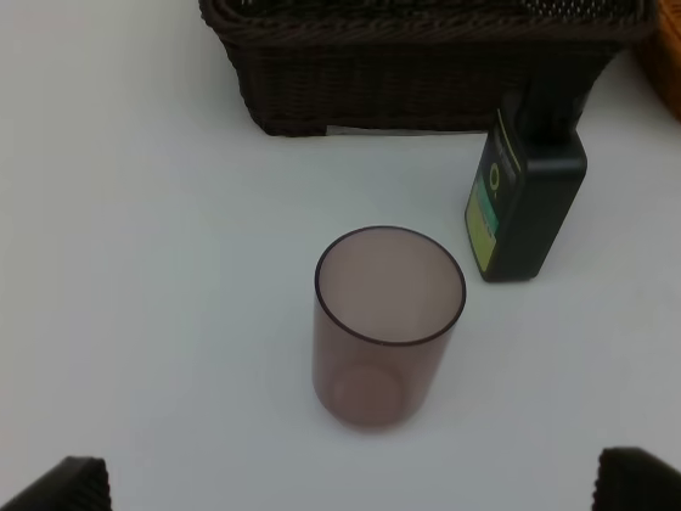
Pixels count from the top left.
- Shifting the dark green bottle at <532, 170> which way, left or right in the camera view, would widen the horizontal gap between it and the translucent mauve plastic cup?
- right
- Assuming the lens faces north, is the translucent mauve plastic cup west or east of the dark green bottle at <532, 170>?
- west
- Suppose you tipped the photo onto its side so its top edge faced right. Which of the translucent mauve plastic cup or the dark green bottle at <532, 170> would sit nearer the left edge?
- the translucent mauve plastic cup
